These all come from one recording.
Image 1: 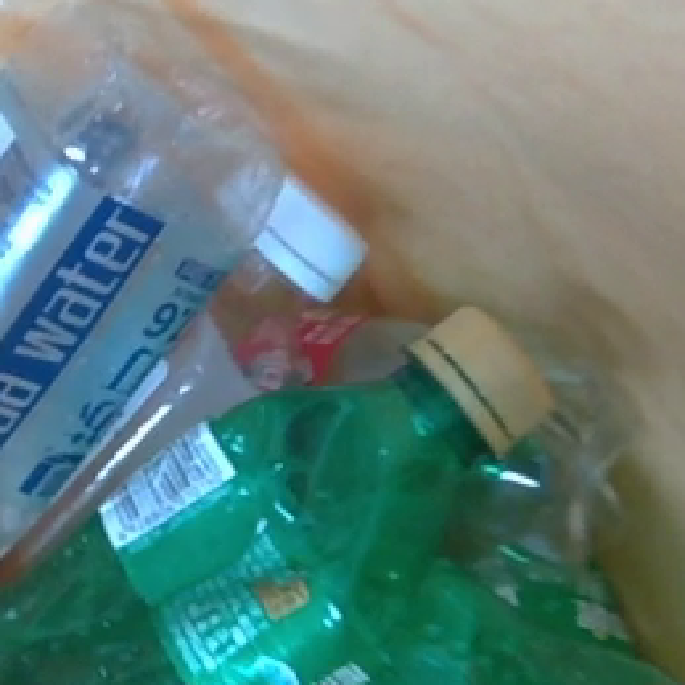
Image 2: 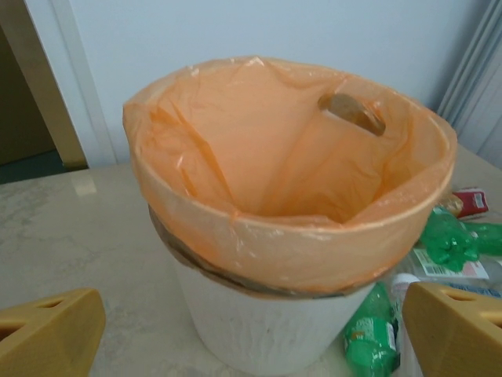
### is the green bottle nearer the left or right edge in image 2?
right

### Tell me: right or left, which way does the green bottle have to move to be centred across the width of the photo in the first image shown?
right

